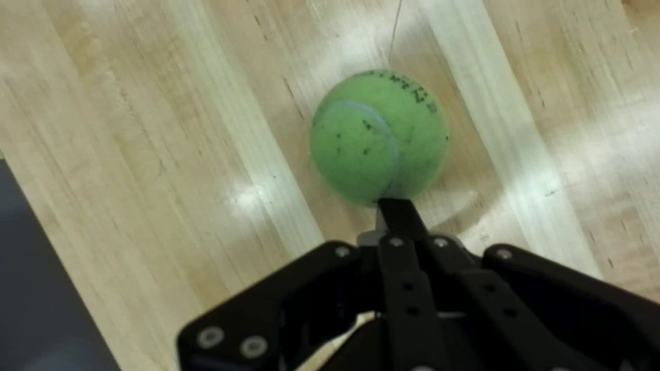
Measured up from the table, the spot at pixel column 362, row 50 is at 0.00 m.
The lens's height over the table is 0.22 m.
